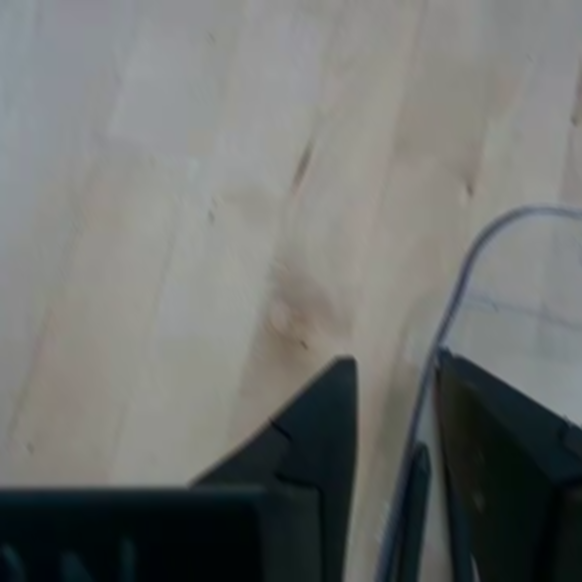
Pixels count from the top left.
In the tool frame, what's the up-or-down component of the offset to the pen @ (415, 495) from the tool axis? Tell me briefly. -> About 4.7 inches down.
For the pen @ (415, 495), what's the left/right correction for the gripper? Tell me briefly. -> 0.9 inches right, more or less.
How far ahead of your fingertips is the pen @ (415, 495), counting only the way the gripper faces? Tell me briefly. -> Approximately 4.2 inches.
